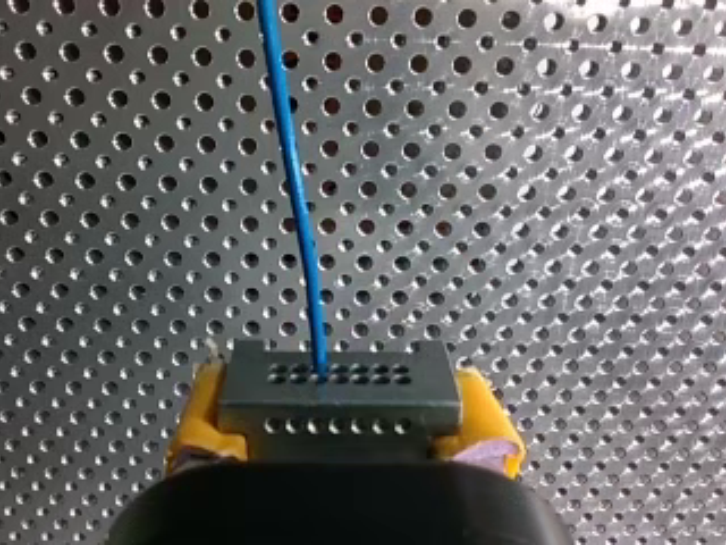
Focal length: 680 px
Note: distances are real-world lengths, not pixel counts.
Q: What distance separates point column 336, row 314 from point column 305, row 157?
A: 8.8 cm
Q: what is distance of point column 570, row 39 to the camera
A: 32.4 cm
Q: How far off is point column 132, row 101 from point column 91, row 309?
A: 11.5 cm
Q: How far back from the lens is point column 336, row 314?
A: 37.3 cm
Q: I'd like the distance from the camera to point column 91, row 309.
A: 36.0 cm
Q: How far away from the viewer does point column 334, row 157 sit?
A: 33.7 cm
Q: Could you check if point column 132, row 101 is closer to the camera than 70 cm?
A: Yes
